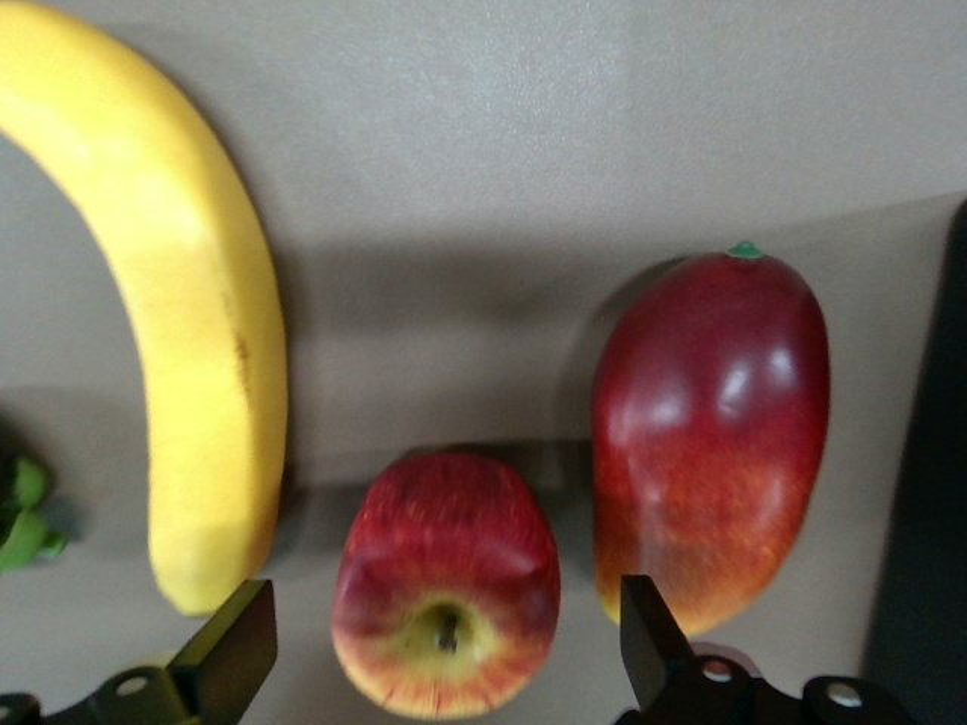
Question: Horizontal direction for moving the banana to the apple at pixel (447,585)? (left/right)
Answer in JSON.
Answer: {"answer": "right"}

Question: For moving the banana to the apple, state the direction in the image: up or down. Answer in JSON.
Answer: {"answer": "down"}

